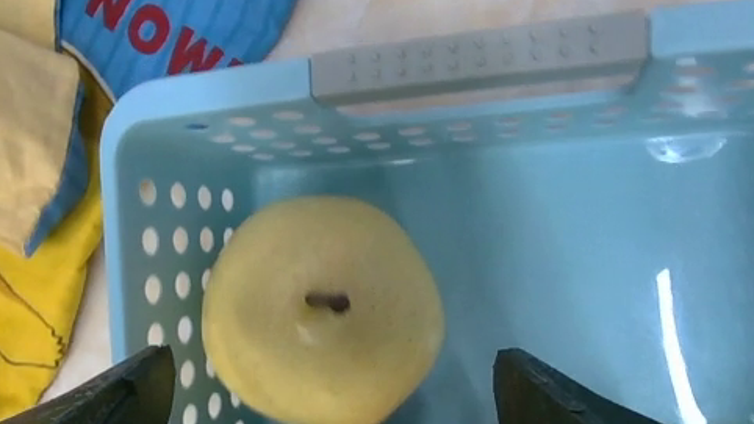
[INFO] TCP lateral offset to the yellow pear: left 0.3 centimetres
[INFO] gripper approach offset of the yellow pear: 1.1 centimetres
